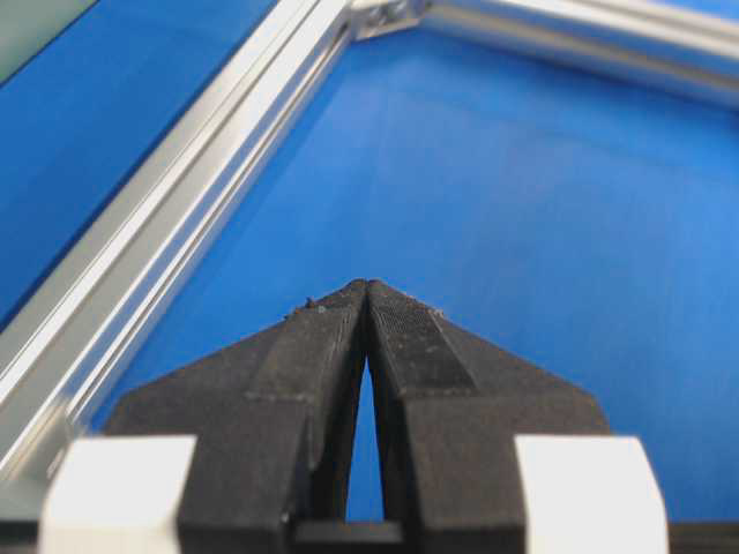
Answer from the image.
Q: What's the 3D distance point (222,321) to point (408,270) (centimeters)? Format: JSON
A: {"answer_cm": 7.3}
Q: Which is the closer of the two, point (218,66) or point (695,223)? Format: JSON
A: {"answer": "point (695,223)"}
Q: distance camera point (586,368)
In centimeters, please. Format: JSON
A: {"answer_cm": 25.9}
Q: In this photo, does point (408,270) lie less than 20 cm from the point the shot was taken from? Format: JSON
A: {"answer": false}
